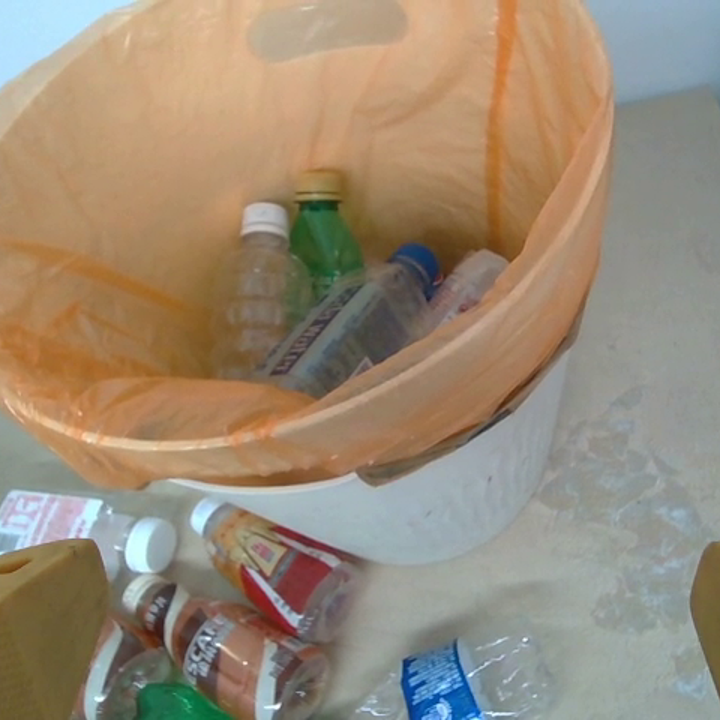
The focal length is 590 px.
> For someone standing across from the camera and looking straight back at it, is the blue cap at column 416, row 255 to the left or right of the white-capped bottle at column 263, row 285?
left
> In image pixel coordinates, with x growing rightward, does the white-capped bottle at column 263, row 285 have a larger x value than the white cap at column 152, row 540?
yes
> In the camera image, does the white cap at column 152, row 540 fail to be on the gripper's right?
yes
